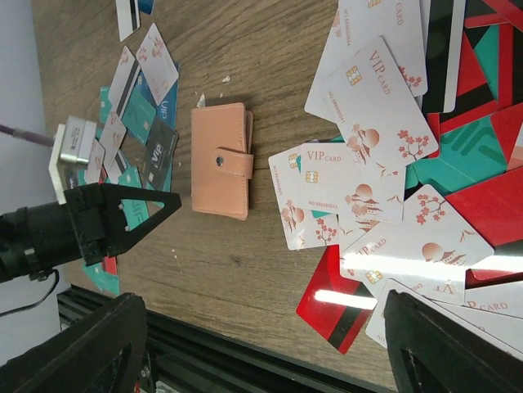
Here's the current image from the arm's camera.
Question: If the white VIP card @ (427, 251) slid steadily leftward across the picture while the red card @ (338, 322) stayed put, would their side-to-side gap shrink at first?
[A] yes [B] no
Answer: [A] yes

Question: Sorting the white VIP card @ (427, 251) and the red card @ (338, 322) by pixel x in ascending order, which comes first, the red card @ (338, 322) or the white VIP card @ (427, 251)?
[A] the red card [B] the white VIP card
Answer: [A] the red card

